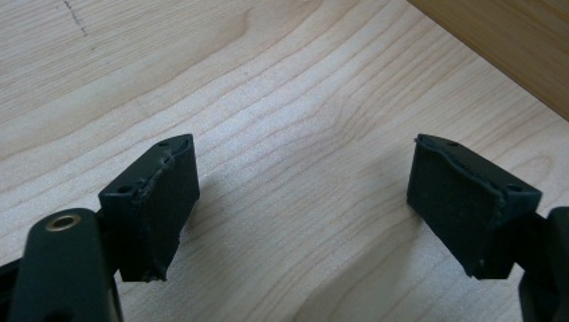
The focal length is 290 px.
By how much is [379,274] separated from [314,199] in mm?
31

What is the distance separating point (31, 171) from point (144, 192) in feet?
0.234

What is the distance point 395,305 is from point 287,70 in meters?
0.096

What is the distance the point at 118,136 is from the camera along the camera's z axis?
109mm

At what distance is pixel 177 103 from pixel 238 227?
0.184 ft

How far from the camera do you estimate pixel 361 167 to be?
10.6cm

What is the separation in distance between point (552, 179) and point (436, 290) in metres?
0.062

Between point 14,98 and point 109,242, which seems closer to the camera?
point 109,242

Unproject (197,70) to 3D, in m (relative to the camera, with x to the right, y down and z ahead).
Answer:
(-0.036, -0.038, 0.124)

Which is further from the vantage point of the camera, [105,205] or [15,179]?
[15,179]

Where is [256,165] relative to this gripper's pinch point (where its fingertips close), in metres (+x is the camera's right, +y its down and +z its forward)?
(-0.020, -0.005, -0.007)

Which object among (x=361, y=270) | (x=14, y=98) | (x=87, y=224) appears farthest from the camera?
(x=14, y=98)

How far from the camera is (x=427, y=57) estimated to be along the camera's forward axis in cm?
12.9

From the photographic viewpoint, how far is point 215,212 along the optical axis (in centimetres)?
9.8

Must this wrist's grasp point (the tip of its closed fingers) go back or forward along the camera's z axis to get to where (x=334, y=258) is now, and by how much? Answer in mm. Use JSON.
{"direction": "back", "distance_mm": 20}

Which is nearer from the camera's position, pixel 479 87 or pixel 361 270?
pixel 361 270

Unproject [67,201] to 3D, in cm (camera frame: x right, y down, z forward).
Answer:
(-7.3, 1.4, 9.8)

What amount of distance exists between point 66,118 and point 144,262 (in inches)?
3.17

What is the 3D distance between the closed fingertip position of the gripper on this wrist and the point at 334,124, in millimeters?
23

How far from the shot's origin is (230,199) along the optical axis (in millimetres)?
100

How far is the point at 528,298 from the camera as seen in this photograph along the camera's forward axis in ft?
0.190

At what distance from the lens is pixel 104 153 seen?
0.106 meters

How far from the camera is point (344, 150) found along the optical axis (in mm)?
108

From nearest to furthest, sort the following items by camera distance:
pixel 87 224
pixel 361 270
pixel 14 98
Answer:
pixel 87 224 < pixel 361 270 < pixel 14 98

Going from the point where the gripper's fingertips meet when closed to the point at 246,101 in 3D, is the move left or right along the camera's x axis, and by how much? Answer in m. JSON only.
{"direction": "left", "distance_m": 0.026}

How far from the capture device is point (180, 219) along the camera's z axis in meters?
0.080

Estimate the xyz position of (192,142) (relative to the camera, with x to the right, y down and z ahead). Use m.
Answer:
(-0.027, -0.005, 0.087)
